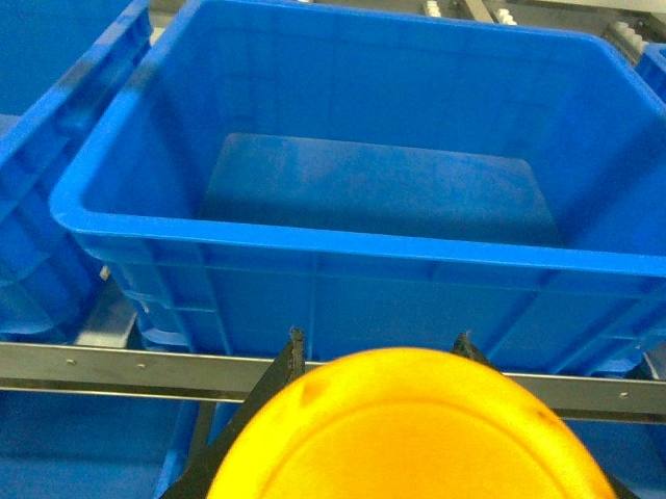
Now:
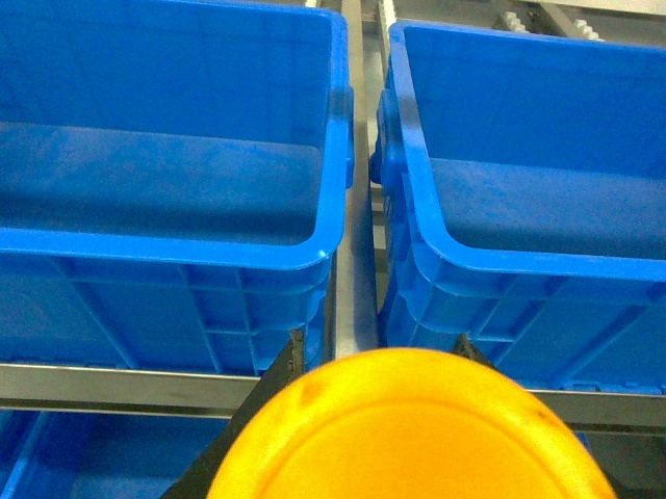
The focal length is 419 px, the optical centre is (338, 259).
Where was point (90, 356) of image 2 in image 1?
hidden
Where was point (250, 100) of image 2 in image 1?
[481, 115]
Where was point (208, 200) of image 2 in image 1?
[450, 209]
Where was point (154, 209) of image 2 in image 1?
[405, 218]
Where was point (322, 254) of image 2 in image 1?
out of view
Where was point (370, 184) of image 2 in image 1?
hidden
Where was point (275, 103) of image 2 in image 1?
[503, 118]
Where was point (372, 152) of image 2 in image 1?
hidden
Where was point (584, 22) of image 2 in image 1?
out of view
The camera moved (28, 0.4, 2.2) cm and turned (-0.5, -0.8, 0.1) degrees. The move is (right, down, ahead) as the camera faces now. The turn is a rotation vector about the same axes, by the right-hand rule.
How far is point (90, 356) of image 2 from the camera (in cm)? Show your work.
Match in image 1: hidden, so can't triangulate
Estimated depth ≈ 30.9 cm
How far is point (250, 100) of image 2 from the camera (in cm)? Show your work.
Match in image 1: (481, 115)
Lens distortion: small
Without the rotation = (481, 115) rotated by (0.5, 0.8, -0.1) degrees = (488, 110)
Parallax in x = 488 - 250 = 238 px
Pixels from centre = 488 - 338 = 150 px
Depth = (focal length × move right - pixels from centre × move ahead) / parallax = (419 × 28 - 150 × 2.2) / 238 = (11732 - 330) / 238 = 11402 / 238 = 47.9 cm
